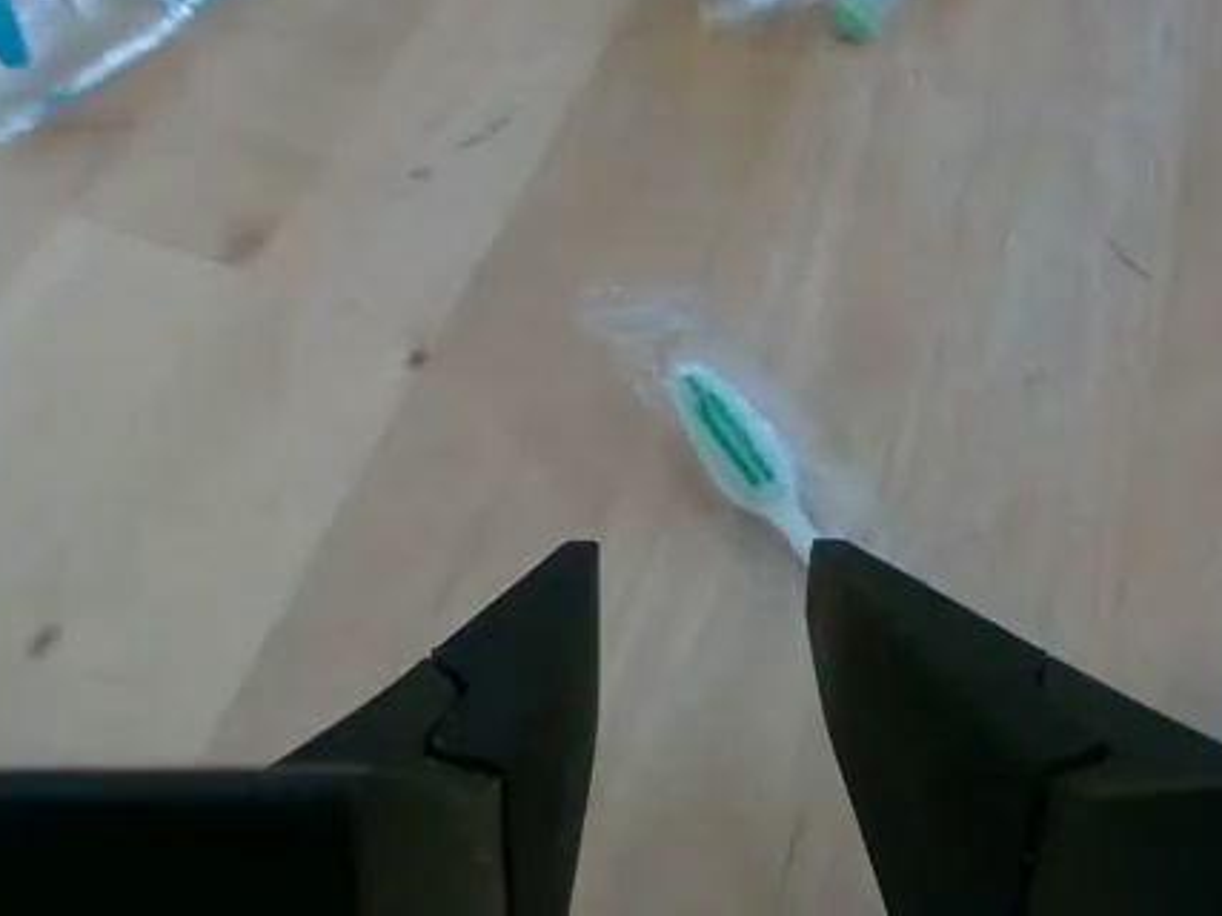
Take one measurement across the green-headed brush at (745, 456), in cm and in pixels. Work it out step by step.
True size: about 1.6 cm
Edges: (714, 481), (777, 431)
Size in the image = sqrt((777 - 714)^2 + (481 - 431)^2) = 80 px
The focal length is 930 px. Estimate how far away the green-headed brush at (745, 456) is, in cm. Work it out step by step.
Depth = focal length * true size / size in the image = 930 * 1.6 / 80 = 18.6 cm
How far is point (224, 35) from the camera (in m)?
0.236
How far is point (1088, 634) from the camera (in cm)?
16.3
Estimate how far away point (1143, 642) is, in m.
0.162
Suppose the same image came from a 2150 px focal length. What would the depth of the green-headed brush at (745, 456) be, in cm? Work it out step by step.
Depth = focal length * true size / size in the image = 2150 * 1.6 / 80 = 43.0 cm
